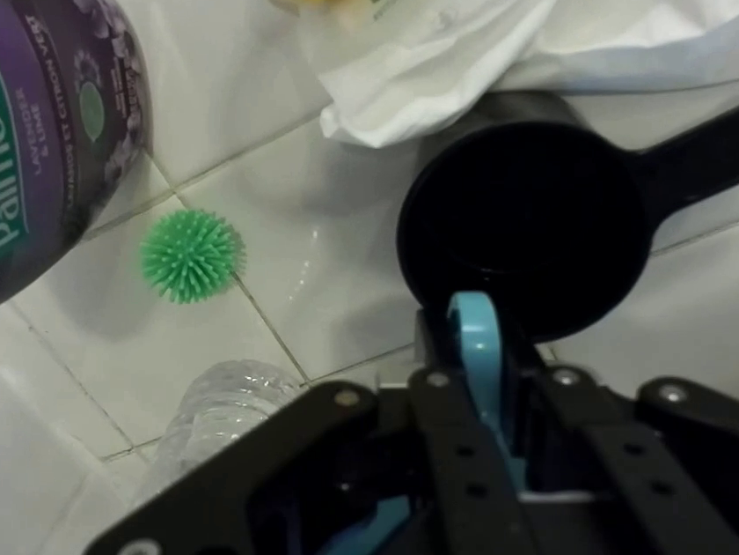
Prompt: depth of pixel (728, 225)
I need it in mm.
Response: approximately 256 mm

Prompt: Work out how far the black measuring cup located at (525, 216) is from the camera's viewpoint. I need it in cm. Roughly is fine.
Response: approximately 25 cm

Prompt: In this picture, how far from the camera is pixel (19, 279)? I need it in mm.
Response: approximately 199 mm

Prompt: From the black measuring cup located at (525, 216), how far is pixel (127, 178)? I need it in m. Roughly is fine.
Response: approximately 0.17 m

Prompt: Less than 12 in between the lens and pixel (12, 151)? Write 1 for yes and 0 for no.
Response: 1

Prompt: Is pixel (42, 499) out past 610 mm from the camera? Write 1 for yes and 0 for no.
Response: 0

